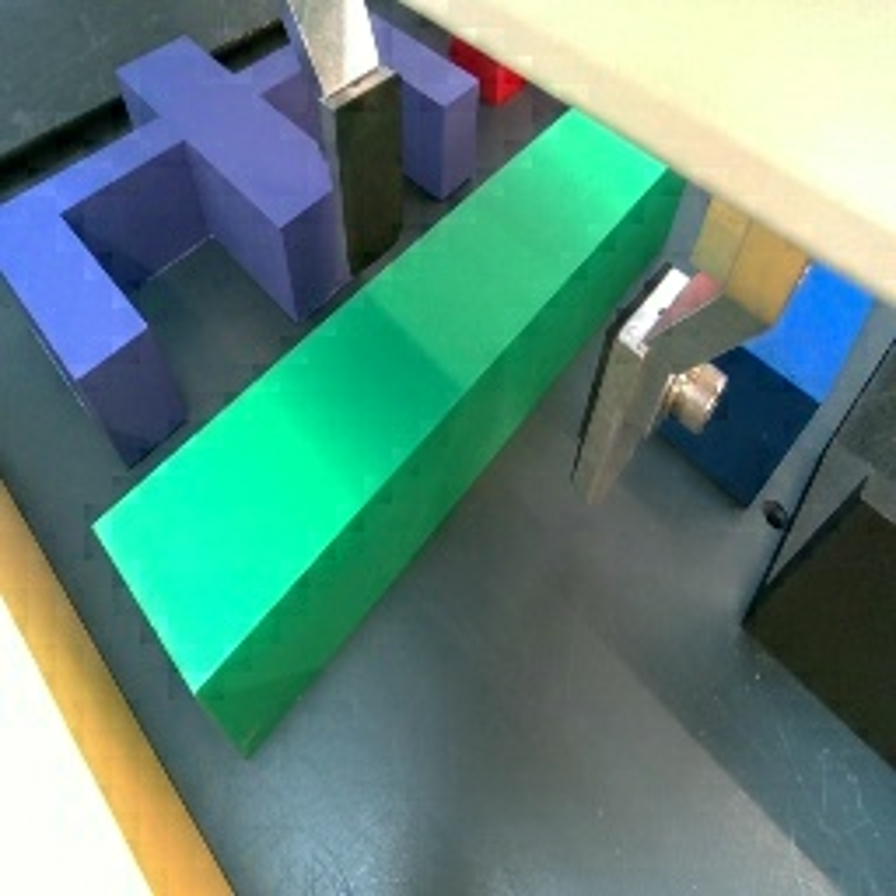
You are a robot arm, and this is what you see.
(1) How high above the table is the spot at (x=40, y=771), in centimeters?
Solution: 5.4
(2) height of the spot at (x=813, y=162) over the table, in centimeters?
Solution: 10.3
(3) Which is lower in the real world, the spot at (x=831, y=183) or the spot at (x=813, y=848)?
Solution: spot at (x=813, y=848)
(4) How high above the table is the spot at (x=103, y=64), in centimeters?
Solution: 1.7
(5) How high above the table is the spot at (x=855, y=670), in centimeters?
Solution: 1.6
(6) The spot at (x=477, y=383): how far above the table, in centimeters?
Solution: 3.5
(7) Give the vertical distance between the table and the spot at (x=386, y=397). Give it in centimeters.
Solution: 3.7
